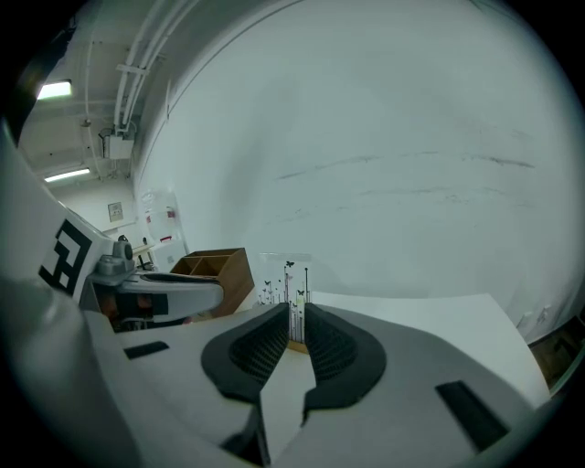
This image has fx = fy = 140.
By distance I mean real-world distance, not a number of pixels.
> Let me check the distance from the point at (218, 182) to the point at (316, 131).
Somewhere around 53.8 centimeters.
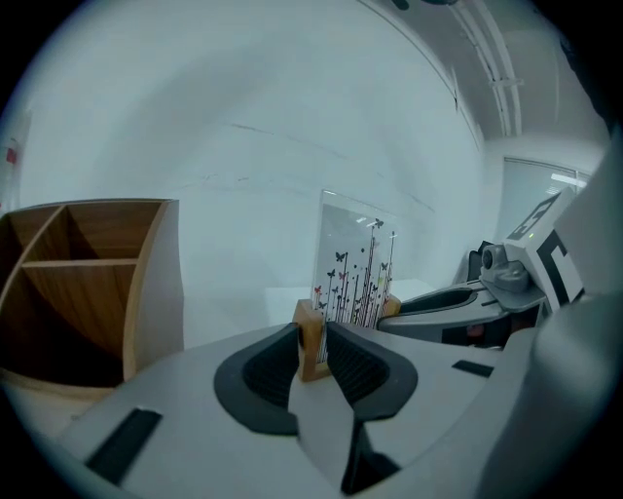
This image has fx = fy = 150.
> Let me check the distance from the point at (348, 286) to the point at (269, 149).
Somewhere around 36.8 centimeters.
